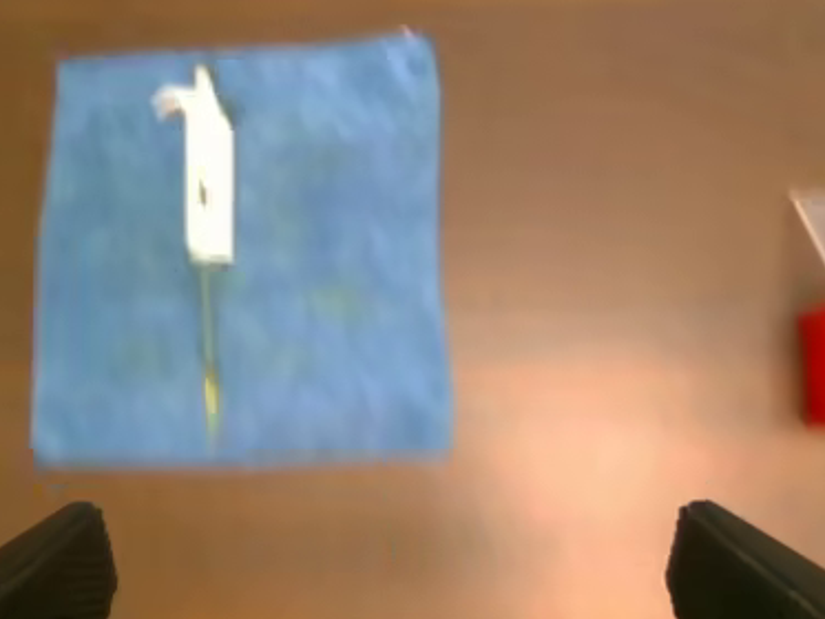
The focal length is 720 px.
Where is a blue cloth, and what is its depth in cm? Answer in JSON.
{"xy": [324, 281], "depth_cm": 51.4}
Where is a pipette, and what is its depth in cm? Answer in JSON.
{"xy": [206, 182], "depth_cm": 51.1}
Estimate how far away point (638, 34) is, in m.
0.540
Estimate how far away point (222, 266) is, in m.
0.521
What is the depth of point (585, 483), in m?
0.475
